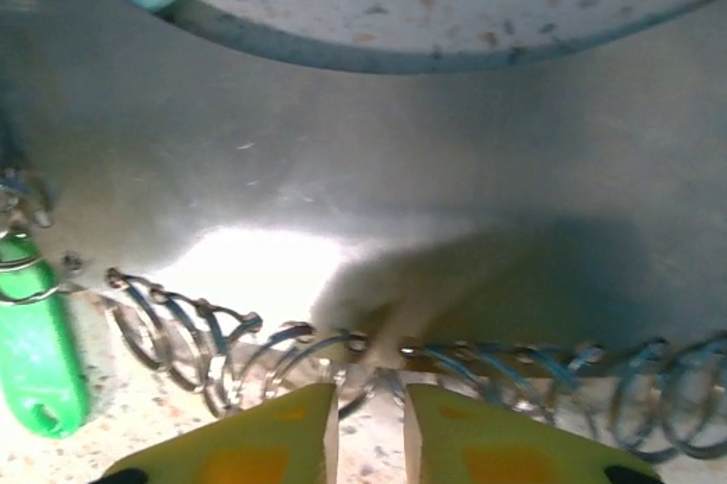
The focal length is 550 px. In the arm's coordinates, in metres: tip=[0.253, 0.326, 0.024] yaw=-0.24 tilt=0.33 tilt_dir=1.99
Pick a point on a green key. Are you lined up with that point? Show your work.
Green key: pixel (27, 339)
Going straight down, the gripper lands at: (384, 376)
Error right in the image ≈ -0.079 m
Error up in the image ≈ 0.002 m
Image right, in the arm's axes = (cos(yaw), sin(yaw)) = (cos(-0.24), sin(-0.24)) = (0.971, -0.238)
Image up, in the arm's axes = (-sin(yaw), cos(yaw)) = (0.238, 0.971)
Move = error right × image right + error up × image up = -0.079 × (0.971, -0.238) + 0.002 × (0.238, 0.971) = (-0.076, 0.021) m
Goal = tip + move = (0.253, 0.326) + (-0.076, 0.021) = (0.177, 0.347) m
Length of the move = √((-0.076)² + 0.021²) = 0.079 m
Lined up (within 0.02 m)? 0.079 ≥ 0.02, so no
